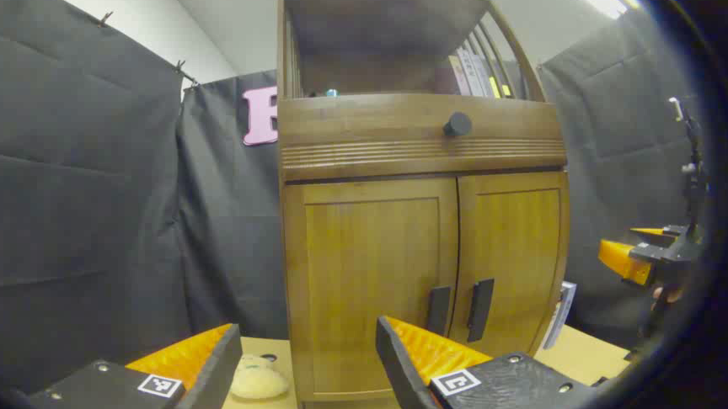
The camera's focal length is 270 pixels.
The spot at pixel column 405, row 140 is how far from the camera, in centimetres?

35.1

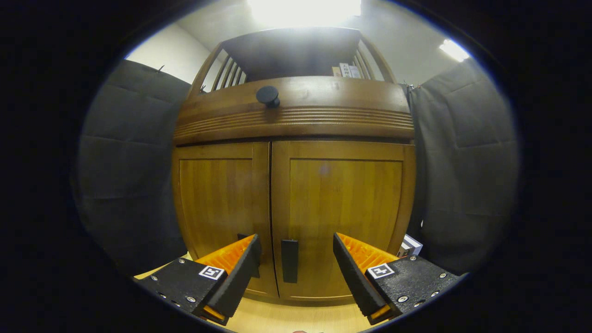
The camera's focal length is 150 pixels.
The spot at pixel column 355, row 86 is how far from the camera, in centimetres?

23.6

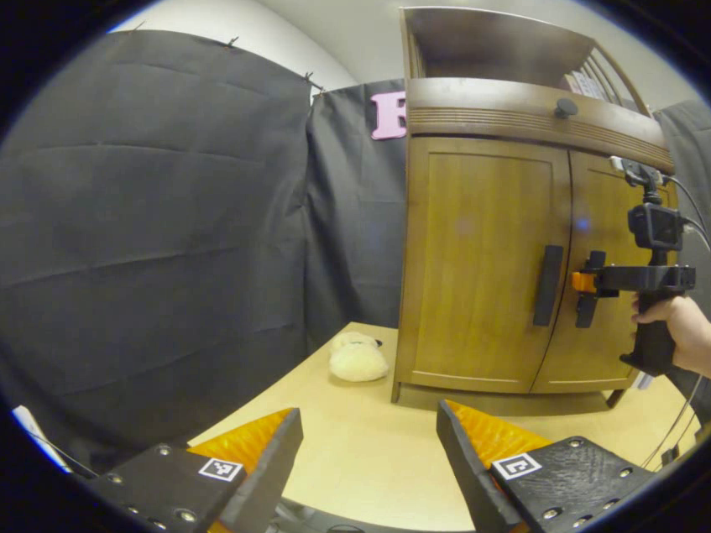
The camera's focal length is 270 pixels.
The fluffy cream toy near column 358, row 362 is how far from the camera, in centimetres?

70.6

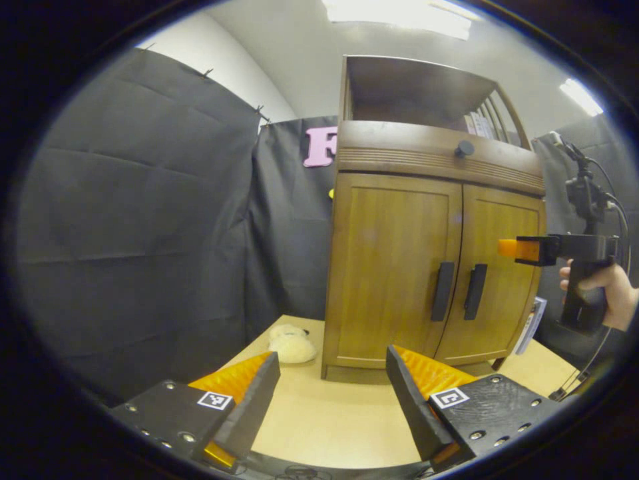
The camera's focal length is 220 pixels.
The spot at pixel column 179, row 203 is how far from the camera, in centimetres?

91.7

